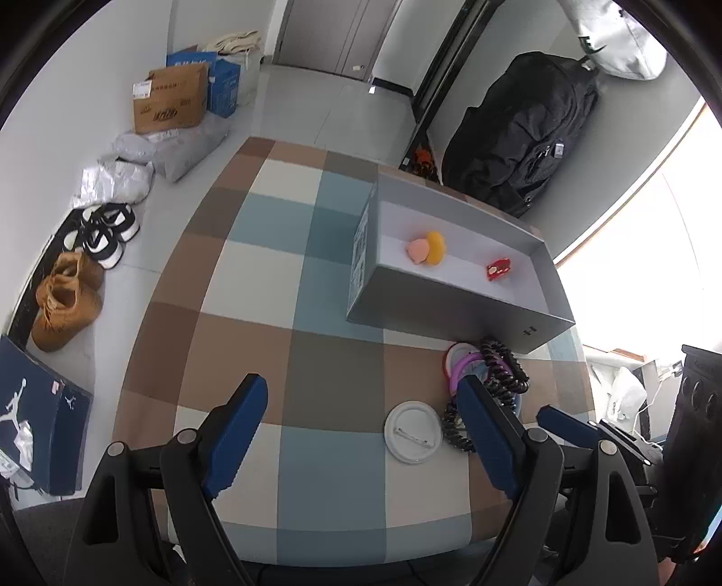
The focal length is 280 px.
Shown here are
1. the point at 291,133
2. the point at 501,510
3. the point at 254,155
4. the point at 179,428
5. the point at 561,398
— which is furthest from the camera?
the point at 291,133

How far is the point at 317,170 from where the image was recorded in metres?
0.270

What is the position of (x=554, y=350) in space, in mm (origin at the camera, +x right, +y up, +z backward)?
(213, -47, -248)

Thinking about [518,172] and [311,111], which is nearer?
[518,172]

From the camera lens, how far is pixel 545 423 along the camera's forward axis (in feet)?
0.515

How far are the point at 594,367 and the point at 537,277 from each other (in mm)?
1204

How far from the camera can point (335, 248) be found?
22.3cm

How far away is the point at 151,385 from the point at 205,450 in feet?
0.335

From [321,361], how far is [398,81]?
2.546 m

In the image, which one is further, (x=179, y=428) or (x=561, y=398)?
(x=561, y=398)

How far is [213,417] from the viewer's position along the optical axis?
0.080 metres

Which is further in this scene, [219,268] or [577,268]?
[577,268]

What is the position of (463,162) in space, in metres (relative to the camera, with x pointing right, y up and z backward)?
(0.227, 0.322, -0.526)

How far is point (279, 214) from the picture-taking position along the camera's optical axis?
0.729 feet

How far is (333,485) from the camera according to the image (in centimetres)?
13.5

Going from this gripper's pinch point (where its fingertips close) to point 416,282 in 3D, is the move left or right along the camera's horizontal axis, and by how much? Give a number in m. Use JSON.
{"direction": "right", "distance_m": 0.031}

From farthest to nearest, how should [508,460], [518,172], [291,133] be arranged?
[291,133], [518,172], [508,460]

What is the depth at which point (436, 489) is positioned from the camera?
149mm

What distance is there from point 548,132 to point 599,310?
537mm

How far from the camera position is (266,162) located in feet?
0.831

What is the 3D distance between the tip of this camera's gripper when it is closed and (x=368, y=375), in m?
0.049

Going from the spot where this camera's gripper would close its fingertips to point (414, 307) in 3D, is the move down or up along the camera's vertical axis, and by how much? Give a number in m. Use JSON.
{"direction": "up", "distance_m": 0.035}

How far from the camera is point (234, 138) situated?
91.6 centimetres

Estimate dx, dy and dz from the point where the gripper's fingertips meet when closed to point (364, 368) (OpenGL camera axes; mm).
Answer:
(3, -5, -49)

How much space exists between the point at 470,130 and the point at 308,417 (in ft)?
2.128

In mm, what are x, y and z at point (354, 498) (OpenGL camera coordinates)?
(-3, -111, -134)

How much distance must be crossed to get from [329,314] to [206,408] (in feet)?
0.336
